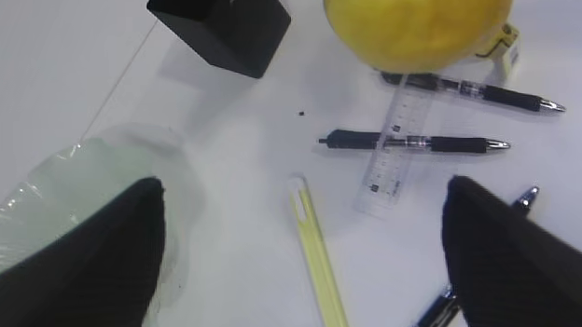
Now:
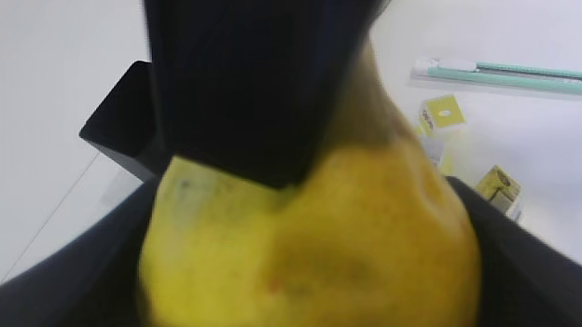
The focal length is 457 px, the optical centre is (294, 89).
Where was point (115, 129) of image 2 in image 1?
[177, 0]
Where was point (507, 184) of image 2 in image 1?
[508, 33]
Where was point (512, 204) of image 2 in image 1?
[509, 49]
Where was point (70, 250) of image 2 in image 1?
on the gripper
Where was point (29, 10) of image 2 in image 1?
out of view
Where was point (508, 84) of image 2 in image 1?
out of view
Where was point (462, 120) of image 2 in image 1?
out of view
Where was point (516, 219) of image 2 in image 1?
[513, 60]
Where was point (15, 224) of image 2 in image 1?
[81, 93]
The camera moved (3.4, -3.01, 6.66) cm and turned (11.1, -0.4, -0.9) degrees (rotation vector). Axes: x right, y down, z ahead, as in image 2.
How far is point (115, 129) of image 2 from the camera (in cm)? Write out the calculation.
In image 1: (177, 0)
Lens distortion: small
Without the rotation = (177, 0) rotated by (-11.1, 0.4, 0.9) degrees = (183, 88)
Parallax in x = 183 − 115 = 68 px
Pixels from centre = 183 − 294 = -111 px
Depth = (focal length × move right − pixels from centre × move ahead) / parallax = (457 × 3.4 − (-111) × 6.66) / 68 = (1553.8 − (-739.26)) / 68 = 2293.06 / 68 = 33.7 cm
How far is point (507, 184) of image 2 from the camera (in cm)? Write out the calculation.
In image 1: (508, 33)
Lens distortion: small
Without the rotation = (508, 33) rotated by (-11.1, 0.4, 0.9) degrees = (511, 125)
Parallax in y = 125 − 184 = -59 px
Pixels from centre = 125 − 89 = 36 px
Depth = (focal length × move down − pixels from centre × move ahead) / parallax = (457 × (-3.01) − 36 × 6.66) / (-59) = (-1375.57 − 239.76) / (-59) = -1615.33 / (-59) = 27.4 cm
